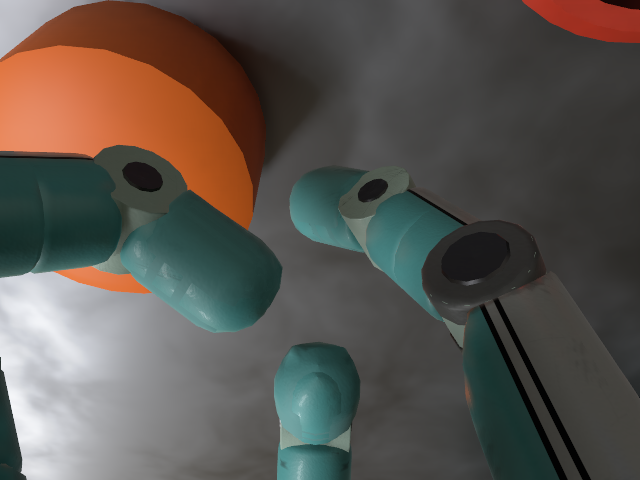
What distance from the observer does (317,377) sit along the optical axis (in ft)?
0.357

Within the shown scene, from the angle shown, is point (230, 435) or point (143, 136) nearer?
point (143, 136)

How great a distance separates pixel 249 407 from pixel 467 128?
198 mm

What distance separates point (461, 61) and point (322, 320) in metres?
0.135

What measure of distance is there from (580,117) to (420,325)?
11.8 cm

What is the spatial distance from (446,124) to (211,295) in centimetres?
13.6

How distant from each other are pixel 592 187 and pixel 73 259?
7.67 inches

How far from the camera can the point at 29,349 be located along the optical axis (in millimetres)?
284

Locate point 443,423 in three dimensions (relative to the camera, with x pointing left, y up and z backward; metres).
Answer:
(-0.071, -0.105, -0.317)

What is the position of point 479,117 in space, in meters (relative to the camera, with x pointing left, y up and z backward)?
(-0.057, 0.044, -0.197)

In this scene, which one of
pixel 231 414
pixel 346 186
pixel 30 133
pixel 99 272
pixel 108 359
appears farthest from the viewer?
pixel 231 414

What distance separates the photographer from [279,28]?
0.586ft

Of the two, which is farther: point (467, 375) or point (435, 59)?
point (435, 59)

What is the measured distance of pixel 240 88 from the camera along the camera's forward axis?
17.9cm

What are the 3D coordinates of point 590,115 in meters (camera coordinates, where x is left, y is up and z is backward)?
(-0.096, 0.044, -0.195)

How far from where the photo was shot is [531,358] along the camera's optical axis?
66mm

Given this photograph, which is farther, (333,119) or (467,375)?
(333,119)

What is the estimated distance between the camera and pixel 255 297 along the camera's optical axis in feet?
0.300

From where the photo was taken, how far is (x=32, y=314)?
267mm

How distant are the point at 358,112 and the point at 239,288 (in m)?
0.123

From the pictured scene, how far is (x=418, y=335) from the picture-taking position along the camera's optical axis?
270 millimetres

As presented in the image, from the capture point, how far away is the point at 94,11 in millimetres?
166

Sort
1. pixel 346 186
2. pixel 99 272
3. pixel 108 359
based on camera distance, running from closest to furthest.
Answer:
pixel 346 186
pixel 99 272
pixel 108 359
